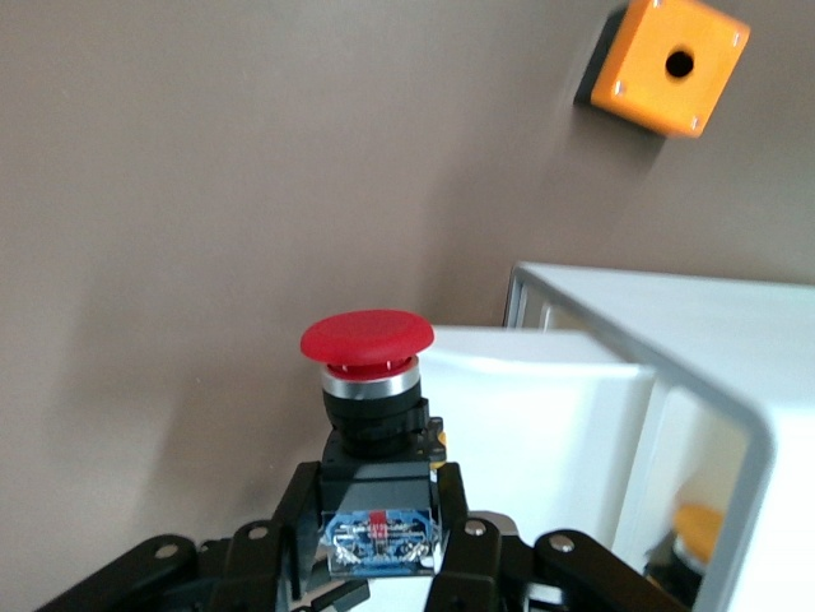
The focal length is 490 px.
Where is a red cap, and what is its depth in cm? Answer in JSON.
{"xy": [366, 344], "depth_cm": 13.8}
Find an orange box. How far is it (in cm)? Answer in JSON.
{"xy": [675, 51], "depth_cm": 33.4}
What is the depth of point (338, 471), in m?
0.143
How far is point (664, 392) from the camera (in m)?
0.251
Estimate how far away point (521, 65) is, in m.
0.385
